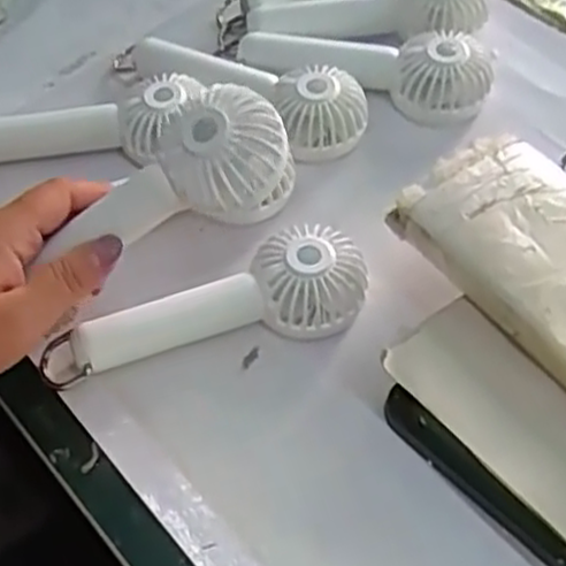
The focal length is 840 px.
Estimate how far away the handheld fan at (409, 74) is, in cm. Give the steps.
Opposite edges: (240, 60), (492, 60)
Physical span ≈ 14.6 cm
Span in the image = 492 − 240 = 252 px
Depth = focal length × physical span ÷ span in the image = 840 × 14.6 ÷ 252 = 48.7 cm
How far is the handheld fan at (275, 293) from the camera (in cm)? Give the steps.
Opposite edges: (45, 347), (367, 282)
Physical span ≈ 16.2 cm
Span in the image = √((367 − 45)² + (347 − 282)²) = 328 px
Depth = focal length × physical span ÷ span in the image = 840 × 16.2 ÷ 328 = 41.5 cm
